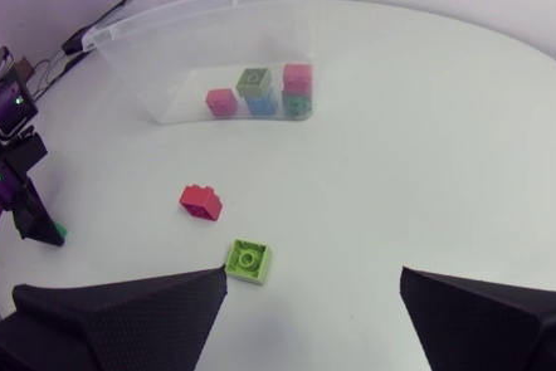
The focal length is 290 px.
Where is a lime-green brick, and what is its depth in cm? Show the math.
Position in the image: (249, 258)
Endpoints: (243, 279), (253, 242)
Apparent size = √((253 − 243)² + (279 − 242)²) = 38 px
Real size ≈ 3.4 cm
Depth = focal length × real size ÷ apparent size = 290 × 3.4 ÷ 38 = 25.9 cm
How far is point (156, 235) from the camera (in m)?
0.274
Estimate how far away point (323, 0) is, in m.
0.530
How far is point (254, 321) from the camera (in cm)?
22.6
